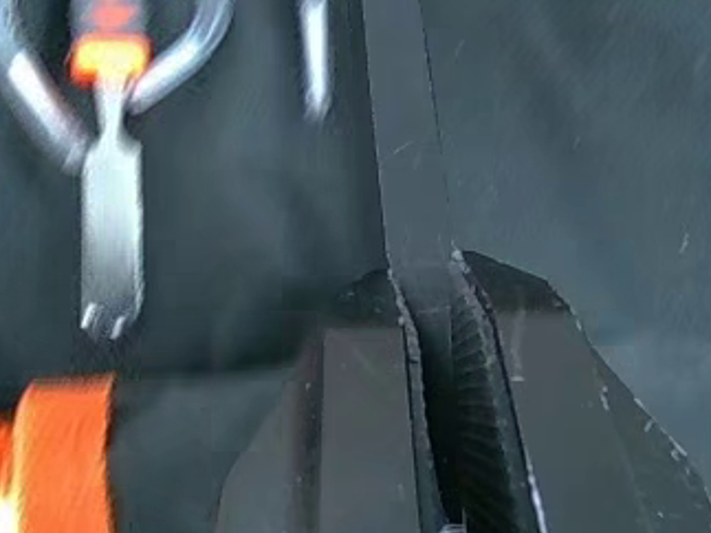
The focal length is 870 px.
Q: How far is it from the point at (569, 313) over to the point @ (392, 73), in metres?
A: Approximately 0.060 m
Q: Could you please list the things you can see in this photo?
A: There are dark gripper jaws, a long flat dark strip, blurry silver metal tools, and orange objects on a dark surface.
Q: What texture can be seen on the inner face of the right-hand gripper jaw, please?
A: Ridged, with parallel grooves
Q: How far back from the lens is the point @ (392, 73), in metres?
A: Approximately 0.126 m
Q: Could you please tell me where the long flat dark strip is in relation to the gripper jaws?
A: The strip's lower end is between the two gripper jaws.
